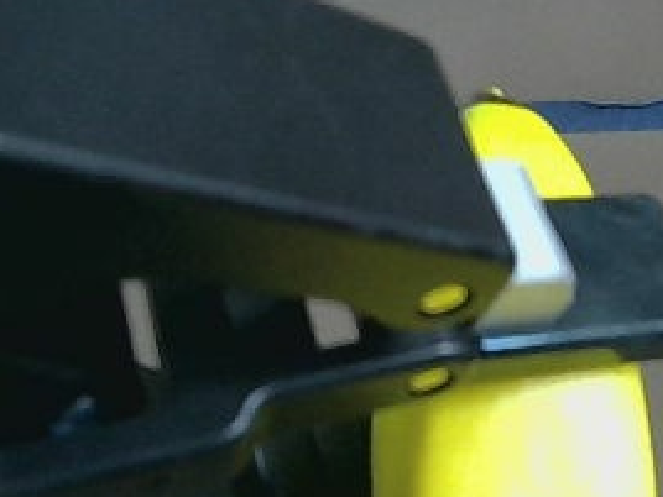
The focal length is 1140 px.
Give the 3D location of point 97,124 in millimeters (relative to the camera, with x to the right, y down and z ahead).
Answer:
(-18, -9, 88)

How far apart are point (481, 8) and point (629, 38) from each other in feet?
0.169

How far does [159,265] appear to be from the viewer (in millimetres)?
95

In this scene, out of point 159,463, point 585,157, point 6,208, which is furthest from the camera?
point 585,157

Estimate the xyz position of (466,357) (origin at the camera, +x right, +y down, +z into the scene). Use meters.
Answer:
(0.014, 0.011, 0.119)

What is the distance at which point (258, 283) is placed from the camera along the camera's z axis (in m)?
0.102

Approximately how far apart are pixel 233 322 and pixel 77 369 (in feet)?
0.063

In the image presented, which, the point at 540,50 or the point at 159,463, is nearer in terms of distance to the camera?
the point at 159,463

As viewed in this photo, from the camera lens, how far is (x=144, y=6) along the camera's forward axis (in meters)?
0.100

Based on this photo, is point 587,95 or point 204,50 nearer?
point 204,50

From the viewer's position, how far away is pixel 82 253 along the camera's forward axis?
3.62 inches

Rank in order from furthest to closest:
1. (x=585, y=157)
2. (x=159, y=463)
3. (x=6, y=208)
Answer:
1. (x=585, y=157)
2. (x=159, y=463)
3. (x=6, y=208)

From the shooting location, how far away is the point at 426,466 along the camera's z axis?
0.124 meters

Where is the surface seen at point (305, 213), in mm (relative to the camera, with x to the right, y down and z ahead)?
(-2, -3, 97)

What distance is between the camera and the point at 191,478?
0.380 feet

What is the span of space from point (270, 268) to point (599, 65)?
24.6 cm

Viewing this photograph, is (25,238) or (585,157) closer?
(25,238)

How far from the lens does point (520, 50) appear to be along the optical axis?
34.1cm

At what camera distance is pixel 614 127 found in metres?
0.320

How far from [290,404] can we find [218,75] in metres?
0.036

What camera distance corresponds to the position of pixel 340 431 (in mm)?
144

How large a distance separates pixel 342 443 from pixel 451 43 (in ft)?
0.765
